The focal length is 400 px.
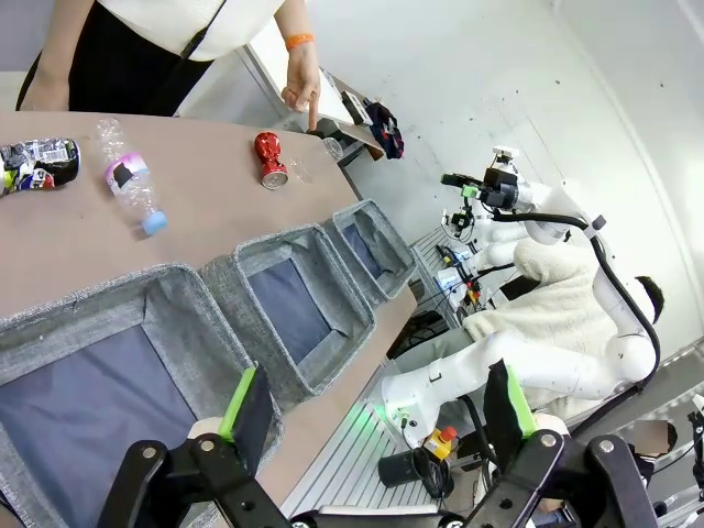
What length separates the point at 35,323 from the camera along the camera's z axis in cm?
25.2

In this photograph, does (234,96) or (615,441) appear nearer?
(615,441)

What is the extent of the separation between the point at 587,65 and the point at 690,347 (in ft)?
9.450

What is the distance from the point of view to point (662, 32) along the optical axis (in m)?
1.821

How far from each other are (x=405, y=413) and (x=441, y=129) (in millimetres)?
2992

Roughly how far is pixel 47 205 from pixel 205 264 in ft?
0.789

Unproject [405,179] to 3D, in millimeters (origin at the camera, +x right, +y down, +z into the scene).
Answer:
(455, -831, 3616)

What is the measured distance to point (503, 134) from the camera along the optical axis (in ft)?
10.695

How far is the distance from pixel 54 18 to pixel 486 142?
3.448 m

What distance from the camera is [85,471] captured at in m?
0.266

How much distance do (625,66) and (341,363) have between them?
11.013 ft

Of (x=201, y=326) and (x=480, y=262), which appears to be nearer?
(x=201, y=326)

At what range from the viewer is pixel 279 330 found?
0.604m

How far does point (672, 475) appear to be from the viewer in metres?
2.014

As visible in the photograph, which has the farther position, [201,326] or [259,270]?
[259,270]

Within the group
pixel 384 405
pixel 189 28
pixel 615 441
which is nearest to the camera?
pixel 615 441

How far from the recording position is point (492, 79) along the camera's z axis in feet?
10.382

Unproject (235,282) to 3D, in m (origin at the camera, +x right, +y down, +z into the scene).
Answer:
(-0.145, 0.015, 0.468)

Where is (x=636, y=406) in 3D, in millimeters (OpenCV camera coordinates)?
(2567, 1252, 2876)

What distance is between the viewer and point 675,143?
2.324m

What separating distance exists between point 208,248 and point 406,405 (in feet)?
2.206

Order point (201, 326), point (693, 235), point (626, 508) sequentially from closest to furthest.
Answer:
point (626, 508) → point (201, 326) → point (693, 235)

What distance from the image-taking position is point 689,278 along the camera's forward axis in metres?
2.837
